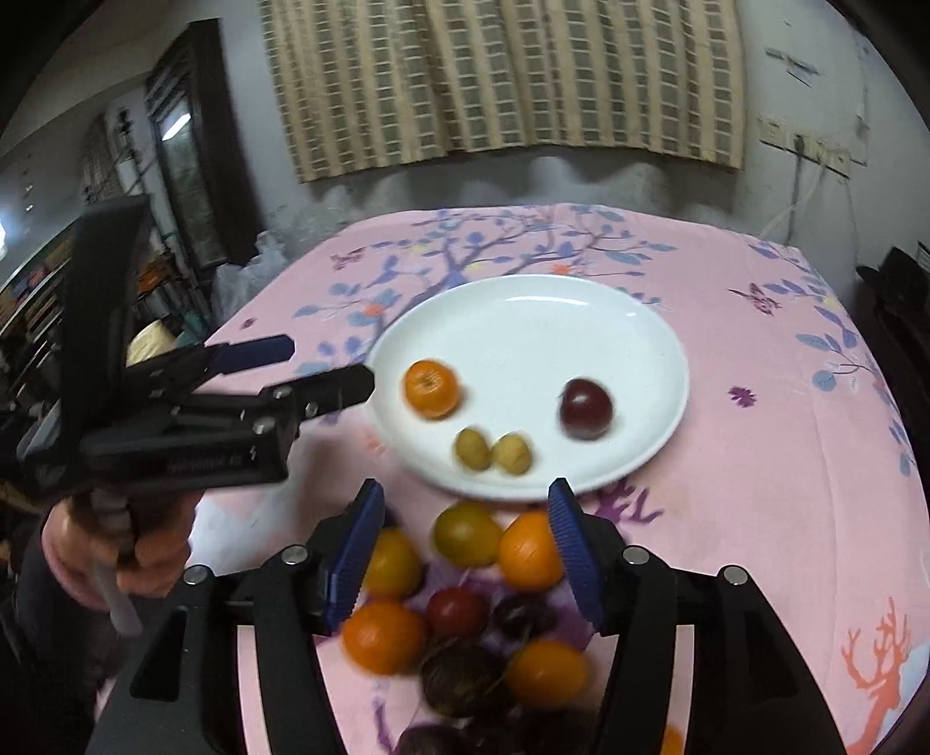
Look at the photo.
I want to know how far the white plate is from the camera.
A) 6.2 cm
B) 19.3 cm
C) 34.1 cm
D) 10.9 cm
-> C
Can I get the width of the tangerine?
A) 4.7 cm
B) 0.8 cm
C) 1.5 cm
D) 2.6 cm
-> A
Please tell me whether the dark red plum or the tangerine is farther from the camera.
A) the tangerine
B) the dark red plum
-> A
